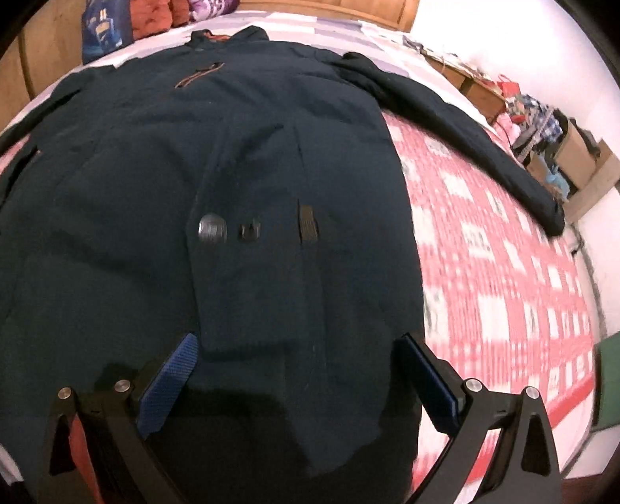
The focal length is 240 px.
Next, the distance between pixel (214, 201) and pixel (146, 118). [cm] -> Approx. 14.8 centimetres.
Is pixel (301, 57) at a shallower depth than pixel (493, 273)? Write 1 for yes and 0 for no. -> 0
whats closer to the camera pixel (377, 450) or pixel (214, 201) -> Pixel (377, 450).
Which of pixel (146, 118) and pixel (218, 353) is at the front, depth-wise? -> Pixel (218, 353).
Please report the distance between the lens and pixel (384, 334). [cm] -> Approx. 11.8 centimetres.
